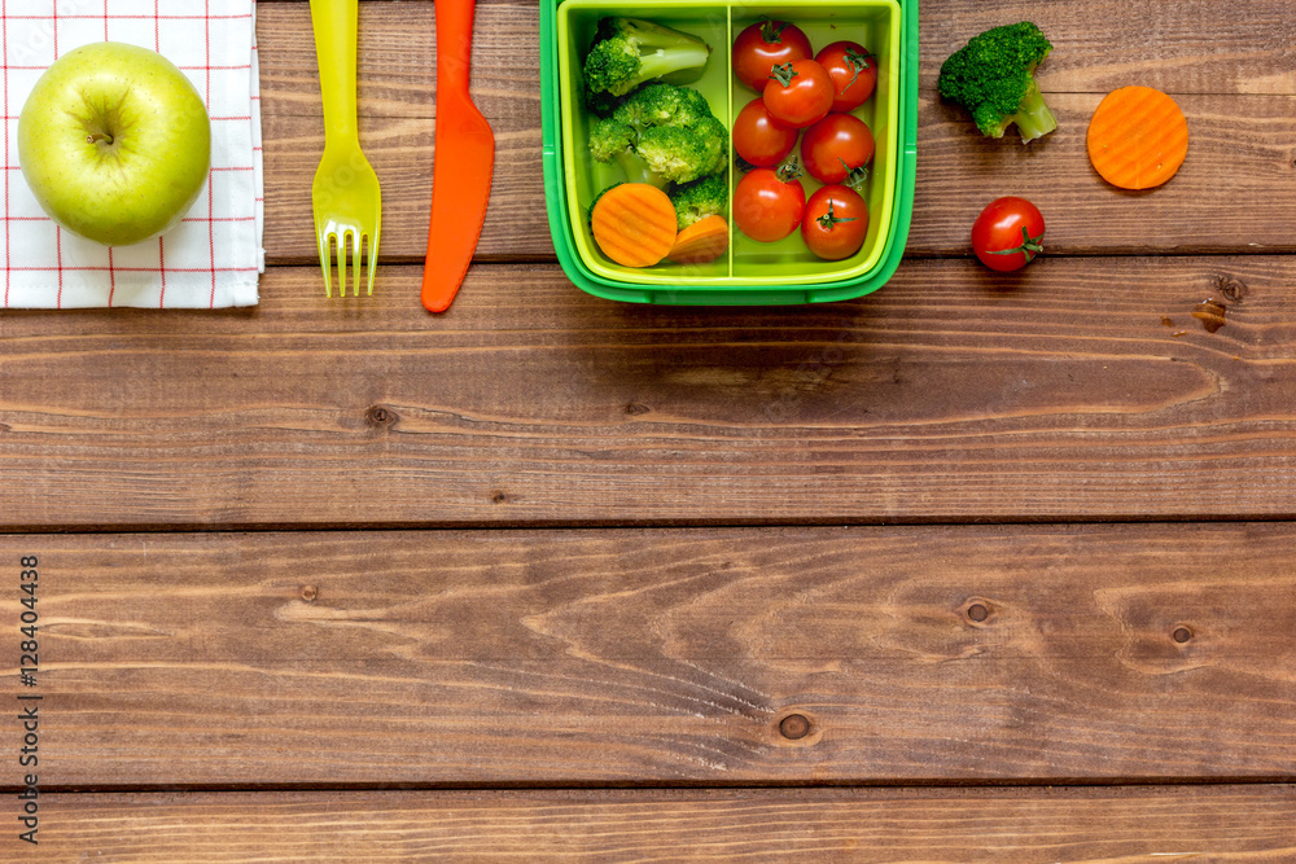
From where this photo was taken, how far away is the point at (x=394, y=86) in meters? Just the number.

0.484

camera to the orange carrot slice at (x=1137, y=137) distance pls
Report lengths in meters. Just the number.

0.484

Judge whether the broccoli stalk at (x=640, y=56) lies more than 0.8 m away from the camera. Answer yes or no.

No.

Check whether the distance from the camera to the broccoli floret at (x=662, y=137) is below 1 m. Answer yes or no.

Yes.

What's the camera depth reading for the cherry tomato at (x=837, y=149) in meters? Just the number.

0.457

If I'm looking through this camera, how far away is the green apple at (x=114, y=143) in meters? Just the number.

0.447

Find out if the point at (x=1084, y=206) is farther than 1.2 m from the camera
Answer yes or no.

No.

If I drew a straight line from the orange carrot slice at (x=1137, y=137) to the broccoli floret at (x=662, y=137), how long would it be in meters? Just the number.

0.206

